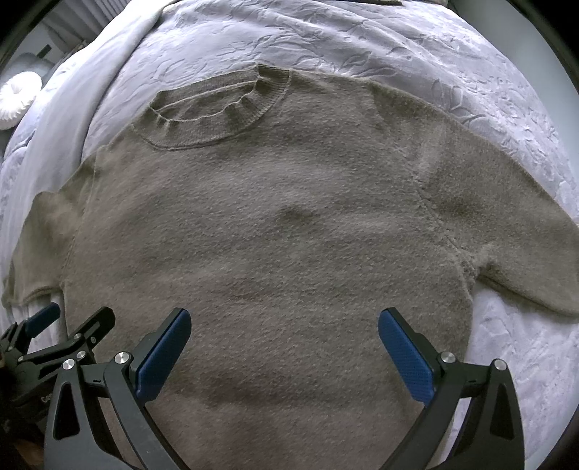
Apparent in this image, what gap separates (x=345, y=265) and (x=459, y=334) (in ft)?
0.347

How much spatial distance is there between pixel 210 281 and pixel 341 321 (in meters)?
0.088

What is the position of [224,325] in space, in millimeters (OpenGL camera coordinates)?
(-39, -53, -138)

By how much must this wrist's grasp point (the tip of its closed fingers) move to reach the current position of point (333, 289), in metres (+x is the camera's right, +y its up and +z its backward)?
(0.030, 0.010, -0.005)

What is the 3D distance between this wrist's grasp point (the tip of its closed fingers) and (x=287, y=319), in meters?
0.010

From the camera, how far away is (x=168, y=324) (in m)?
0.085

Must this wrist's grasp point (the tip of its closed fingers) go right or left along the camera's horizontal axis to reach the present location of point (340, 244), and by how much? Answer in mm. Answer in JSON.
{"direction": "right", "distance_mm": 35}

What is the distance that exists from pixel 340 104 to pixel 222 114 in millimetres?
104

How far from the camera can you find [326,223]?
0.141 meters

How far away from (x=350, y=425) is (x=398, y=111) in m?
0.253

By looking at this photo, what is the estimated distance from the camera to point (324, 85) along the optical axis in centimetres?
15.8

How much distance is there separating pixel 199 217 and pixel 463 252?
0.638 feet

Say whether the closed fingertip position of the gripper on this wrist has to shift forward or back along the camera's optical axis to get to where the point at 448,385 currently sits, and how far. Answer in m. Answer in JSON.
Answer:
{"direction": "back", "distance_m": 0.084}

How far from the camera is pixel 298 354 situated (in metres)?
0.129

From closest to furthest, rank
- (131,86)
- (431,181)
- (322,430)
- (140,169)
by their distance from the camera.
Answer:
(322,430) < (431,181) < (140,169) < (131,86)

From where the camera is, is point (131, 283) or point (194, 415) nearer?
point (194, 415)

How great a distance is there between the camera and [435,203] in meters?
0.134

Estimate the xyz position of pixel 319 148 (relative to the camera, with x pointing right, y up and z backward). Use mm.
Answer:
(27, 72, -152)

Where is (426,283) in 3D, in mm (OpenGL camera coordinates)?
(97, -25, -127)

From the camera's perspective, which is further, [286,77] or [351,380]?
[286,77]

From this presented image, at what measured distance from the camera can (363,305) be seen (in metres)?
0.131

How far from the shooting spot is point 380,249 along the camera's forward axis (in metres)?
0.135

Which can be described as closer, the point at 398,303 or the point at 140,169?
the point at 398,303

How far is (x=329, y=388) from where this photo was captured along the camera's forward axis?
0.121 metres

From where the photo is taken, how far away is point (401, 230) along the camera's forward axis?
0.135m

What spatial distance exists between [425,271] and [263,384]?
13.2 centimetres

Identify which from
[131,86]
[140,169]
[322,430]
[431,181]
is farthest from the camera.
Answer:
[131,86]
